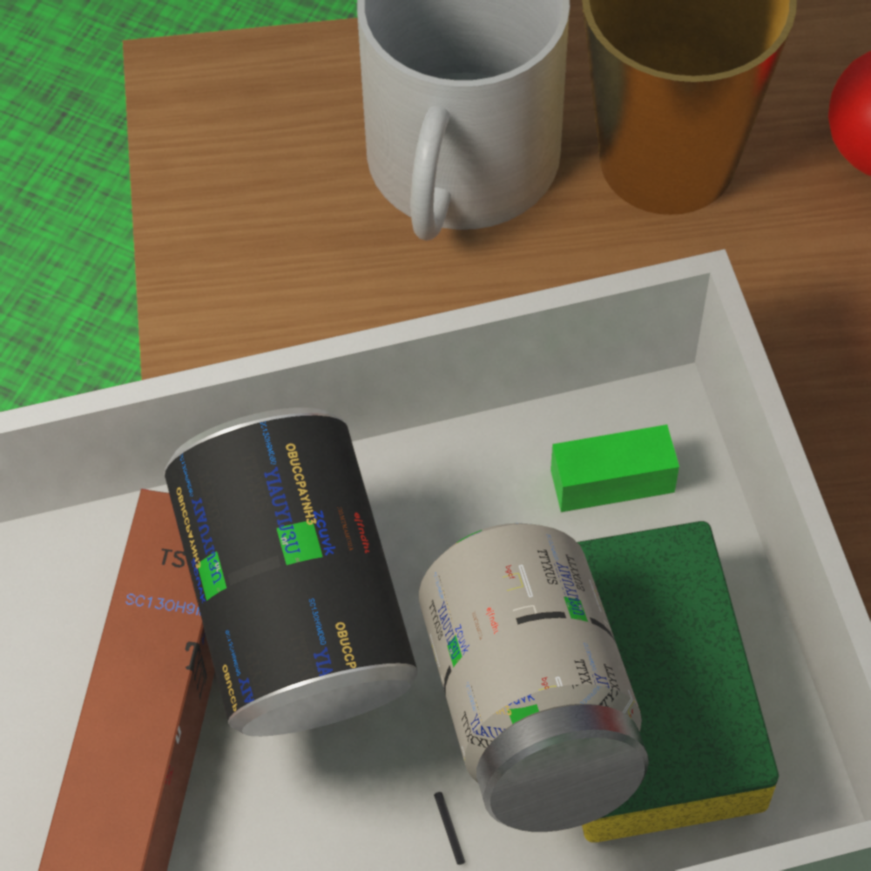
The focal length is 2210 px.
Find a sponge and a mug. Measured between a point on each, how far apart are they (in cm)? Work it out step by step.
Sponge: at (682, 682), depth ≈ 86.4 cm
Mug: at (467, 121), depth ≈ 95.0 cm
Offset in the image plane ≈ 24.6 cm
Depth offset = 95.0 − 86.4 = 8.6 cm
Straight-line distance = √(offset in the image plane² + depth offset²) = √(24.6² + 8.6²) = 26.1 cm
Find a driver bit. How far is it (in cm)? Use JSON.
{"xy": [449, 828], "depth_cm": 87.3}
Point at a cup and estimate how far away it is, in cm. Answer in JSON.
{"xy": [679, 118], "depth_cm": 94.4}
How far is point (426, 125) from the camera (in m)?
0.937
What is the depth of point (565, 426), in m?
0.965
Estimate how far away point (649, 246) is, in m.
1.015
